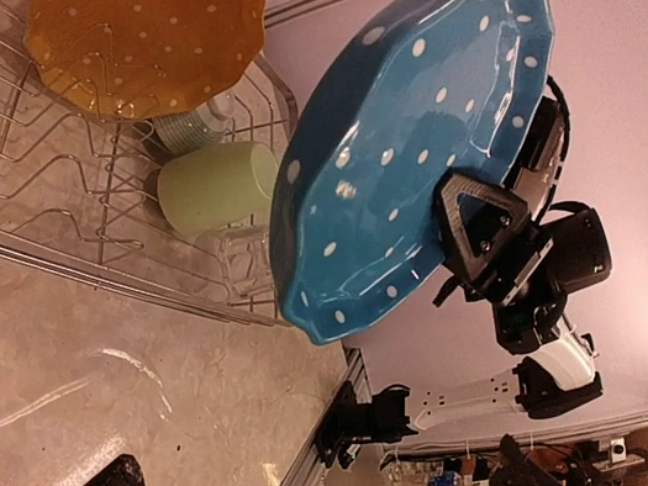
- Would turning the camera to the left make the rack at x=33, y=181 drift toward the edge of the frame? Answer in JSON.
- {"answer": "no"}
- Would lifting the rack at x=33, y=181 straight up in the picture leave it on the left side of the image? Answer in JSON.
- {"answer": "yes"}
